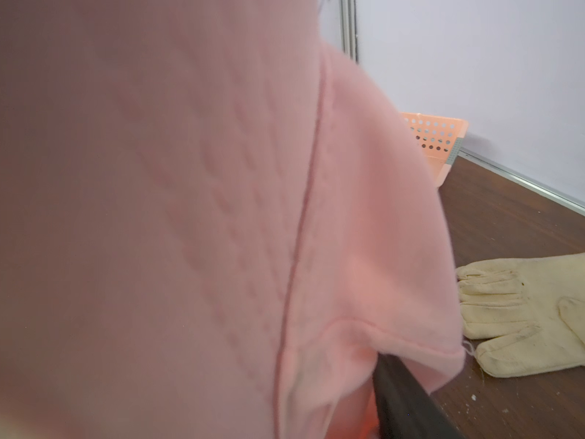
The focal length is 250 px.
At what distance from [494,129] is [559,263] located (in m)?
0.25

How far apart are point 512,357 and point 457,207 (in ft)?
0.80

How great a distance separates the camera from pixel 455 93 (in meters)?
0.48

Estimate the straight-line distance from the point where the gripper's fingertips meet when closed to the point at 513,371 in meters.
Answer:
0.29

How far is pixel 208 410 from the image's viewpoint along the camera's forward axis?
0.07m

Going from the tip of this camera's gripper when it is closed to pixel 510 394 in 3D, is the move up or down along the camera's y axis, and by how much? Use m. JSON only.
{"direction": "down", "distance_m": 0.121}

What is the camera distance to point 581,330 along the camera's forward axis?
0.26 meters

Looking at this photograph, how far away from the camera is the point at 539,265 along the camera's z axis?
317mm

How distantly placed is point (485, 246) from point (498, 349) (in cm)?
15.8

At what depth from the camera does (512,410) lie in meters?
0.24

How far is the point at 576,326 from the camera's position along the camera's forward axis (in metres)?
0.26

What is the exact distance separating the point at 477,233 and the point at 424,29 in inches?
15.27

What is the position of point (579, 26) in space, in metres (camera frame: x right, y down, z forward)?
(0.375, -0.236, 0.300)

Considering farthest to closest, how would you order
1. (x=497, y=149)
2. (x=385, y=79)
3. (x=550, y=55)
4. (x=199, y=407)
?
(x=385, y=79), (x=497, y=149), (x=550, y=55), (x=199, y=407)

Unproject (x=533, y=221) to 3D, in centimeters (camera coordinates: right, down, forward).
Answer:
(39.0, 0.3, 37.7)

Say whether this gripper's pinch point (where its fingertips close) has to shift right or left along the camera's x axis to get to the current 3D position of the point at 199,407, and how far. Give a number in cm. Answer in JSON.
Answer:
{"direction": "left", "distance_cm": 3.3}

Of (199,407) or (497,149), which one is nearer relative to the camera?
(199,407)

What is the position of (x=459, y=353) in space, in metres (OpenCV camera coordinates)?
(0.051, 0.038, 0.072)

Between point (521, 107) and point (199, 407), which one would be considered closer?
point (199, 407)

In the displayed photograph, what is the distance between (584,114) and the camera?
32.9 centimetres

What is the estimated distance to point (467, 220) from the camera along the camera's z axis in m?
0.41

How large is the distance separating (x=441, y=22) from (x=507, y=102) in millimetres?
183

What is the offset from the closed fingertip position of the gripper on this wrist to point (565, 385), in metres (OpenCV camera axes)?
(0.279, 0.110, 0.144)

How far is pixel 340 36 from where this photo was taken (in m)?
0.63

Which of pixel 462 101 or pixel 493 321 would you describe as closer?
pixel 493 321

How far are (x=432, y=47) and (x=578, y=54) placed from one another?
229 mm

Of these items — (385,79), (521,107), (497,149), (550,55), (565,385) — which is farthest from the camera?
(385,79)
